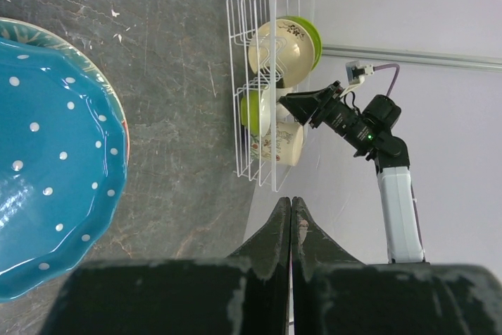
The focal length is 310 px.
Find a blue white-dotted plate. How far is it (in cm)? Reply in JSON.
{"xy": [58, 137], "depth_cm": 27.0}
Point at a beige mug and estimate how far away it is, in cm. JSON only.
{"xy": [289, 130], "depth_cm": 68.9}
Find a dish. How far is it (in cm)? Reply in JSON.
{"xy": [295, 58], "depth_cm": 70.7}
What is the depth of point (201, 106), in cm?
53.7
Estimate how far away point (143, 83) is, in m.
0.39
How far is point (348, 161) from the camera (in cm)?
90.5
